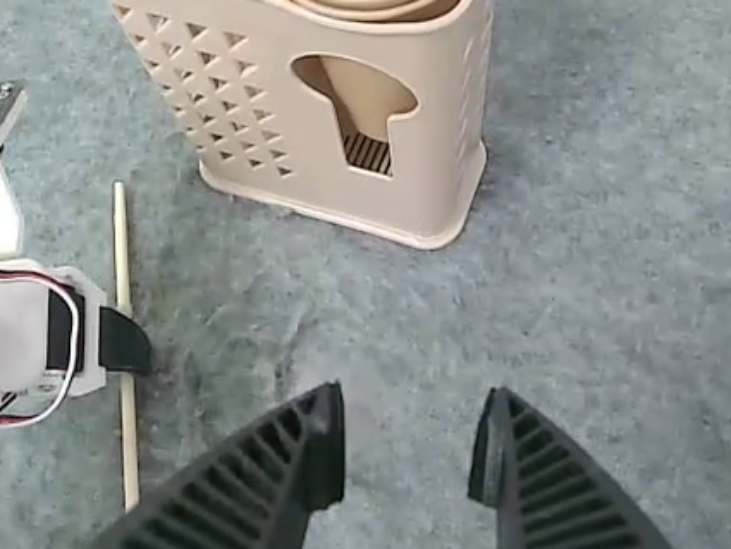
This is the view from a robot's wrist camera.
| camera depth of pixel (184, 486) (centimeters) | 10 |
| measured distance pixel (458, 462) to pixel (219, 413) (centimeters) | 11 |
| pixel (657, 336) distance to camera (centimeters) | 35 |
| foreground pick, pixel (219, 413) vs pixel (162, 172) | pixel (219, 413) |
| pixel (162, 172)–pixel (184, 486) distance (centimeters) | 34 |
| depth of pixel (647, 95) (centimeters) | 41 |
